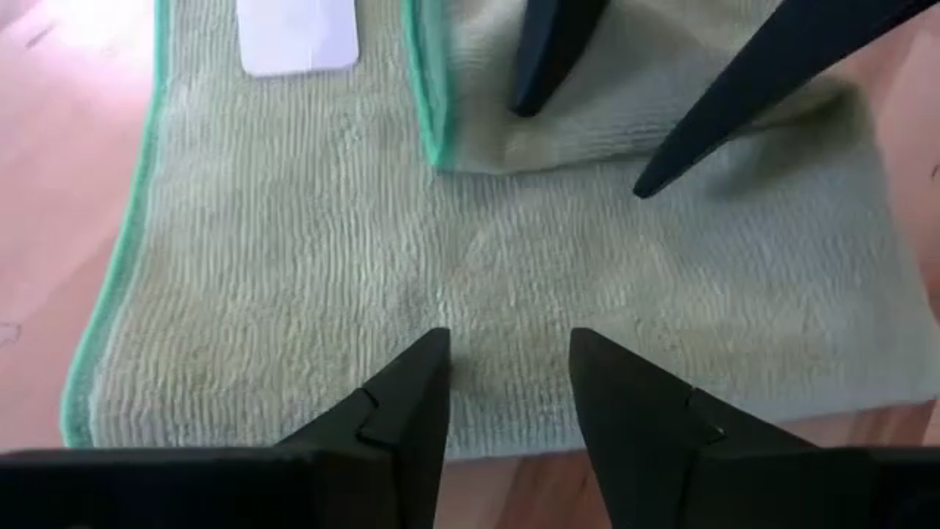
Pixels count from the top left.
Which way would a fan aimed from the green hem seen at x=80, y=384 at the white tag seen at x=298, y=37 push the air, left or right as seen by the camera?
right
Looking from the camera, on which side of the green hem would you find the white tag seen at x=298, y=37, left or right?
right
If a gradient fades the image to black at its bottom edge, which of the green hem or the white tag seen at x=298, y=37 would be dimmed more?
the green hem
